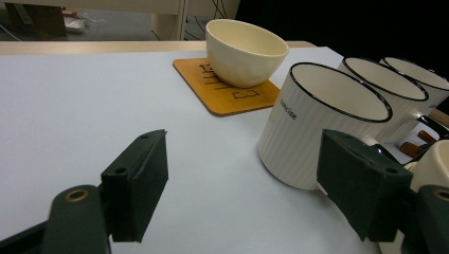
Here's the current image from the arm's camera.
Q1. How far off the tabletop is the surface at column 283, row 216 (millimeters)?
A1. 0 millimetres

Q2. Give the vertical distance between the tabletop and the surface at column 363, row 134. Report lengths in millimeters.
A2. 85 millimetres

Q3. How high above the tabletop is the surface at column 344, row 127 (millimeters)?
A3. 87 millimetres

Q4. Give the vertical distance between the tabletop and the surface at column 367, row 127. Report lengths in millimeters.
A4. 91 millimetres

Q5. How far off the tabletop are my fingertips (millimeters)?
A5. 97 millimetres

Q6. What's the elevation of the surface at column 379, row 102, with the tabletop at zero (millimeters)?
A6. 93 millimetres

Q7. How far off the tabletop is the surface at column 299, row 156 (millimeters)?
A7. 42 millimetres

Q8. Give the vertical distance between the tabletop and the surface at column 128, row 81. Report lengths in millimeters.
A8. 0 millimetres

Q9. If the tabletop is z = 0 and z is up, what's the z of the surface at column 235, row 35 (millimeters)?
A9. 50 millimetres

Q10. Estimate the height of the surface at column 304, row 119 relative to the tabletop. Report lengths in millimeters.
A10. 76 millimetres

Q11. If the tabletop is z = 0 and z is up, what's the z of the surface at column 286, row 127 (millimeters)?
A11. 60 millimetres

